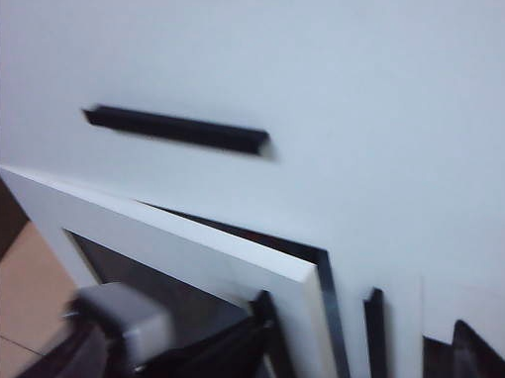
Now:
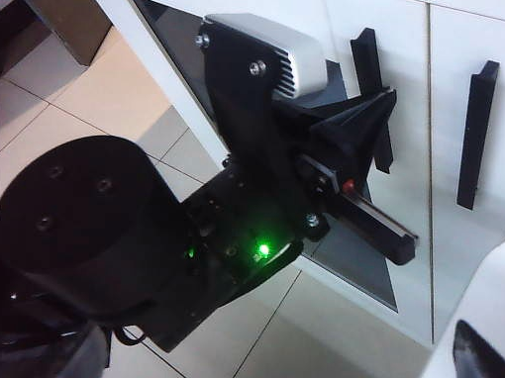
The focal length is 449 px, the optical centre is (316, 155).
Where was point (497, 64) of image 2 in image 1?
[380, 291]
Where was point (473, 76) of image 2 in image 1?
[364, 301]
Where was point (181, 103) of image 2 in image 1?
hidden
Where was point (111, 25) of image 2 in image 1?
[28, 220]
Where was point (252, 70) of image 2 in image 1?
moved
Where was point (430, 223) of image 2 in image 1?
out of view
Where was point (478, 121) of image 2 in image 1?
[375, 333]
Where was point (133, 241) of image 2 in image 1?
moved
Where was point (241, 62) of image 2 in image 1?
moved
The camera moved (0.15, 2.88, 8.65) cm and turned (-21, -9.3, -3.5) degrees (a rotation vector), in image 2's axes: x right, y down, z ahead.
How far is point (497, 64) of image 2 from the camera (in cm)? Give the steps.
Match in image 1: (380, 291)
Lens distortion: small
Corrected for the turn = (380, 291) rotated by (21, 9.3, 3.5) degrees = (450, 130)
Disparity in y = 130 − 64 = 66 px
Pixels from centre = 130 − 155 = -25 px
Depth = (focal length × move down − pixels from centre × move ahead) ÷ disparity = (449 × 2.88 − (-25) × 8.65) ÷ 66 = (1293.12 − (-216.25)) ÷ 66 = 1509.37 ÷ 66 = 22.9 cm
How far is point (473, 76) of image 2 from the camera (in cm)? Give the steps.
Match in image 1: (364, 301)
Lens distortion: small
Corrected for the turn = (364, 301) rotated by (21, 9.3, 3.5) degrees = (432, 138)
Disparity in y = 138 − 76 = 62 px
Pixels from centre = 138 − 155 = -17 px
Depth = (focal length × move down − pixels from centre × move ahead) ÷ disparity = (449 × 2.88 − (-17) × 8.65) ÷ 62 = (1293.12 − (-147.05)) ÷ 62 = 1440.17 ÷ 62 = 23.2 cm
